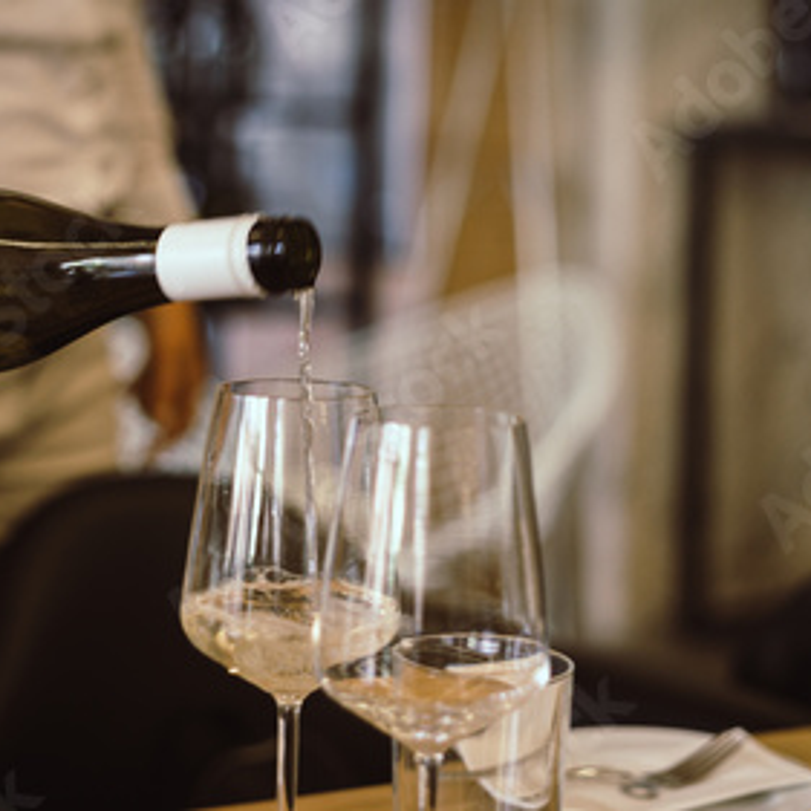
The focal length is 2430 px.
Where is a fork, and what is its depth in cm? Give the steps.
Pixel: (668, 774)
Edge pixels: (567, 774), (743, 743)
Size in pixels = √((743 - 567)² + (774 - 743)²) = 179 px
Real size ≈ 8.8 cm
Distance = focal length × real size / size in pixels = 2430 × 8.8 / 179 = 119.5 cm
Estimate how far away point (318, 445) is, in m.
1.046
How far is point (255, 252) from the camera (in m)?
1.009
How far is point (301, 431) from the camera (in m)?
1.046
